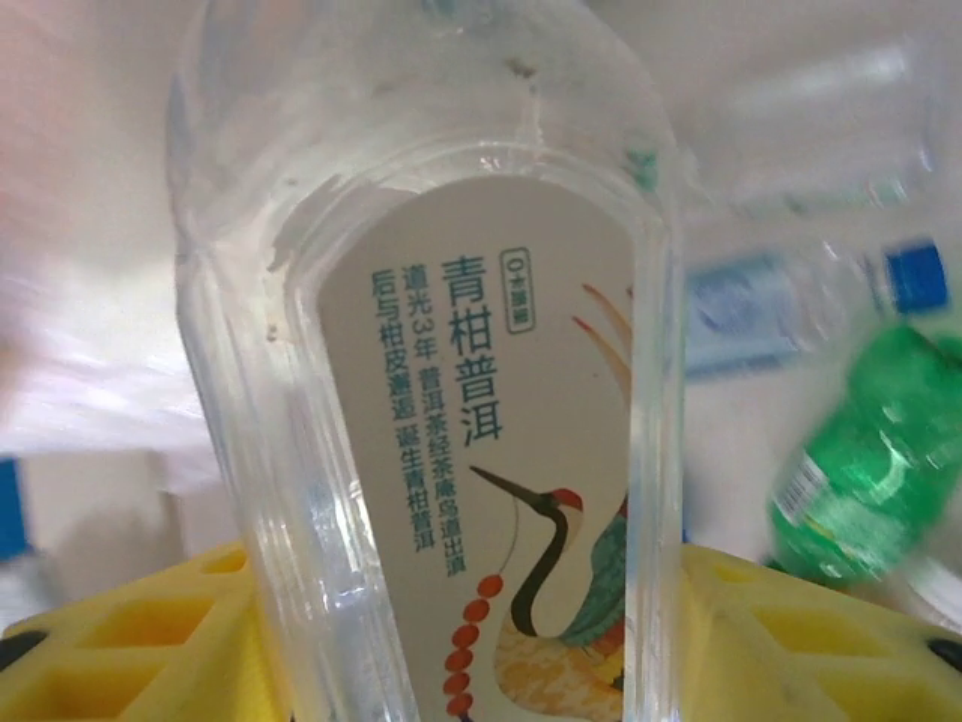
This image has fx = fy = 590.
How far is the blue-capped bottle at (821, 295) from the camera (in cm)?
27.0
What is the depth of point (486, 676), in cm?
7.7
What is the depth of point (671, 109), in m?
0.35
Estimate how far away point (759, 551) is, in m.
0.33
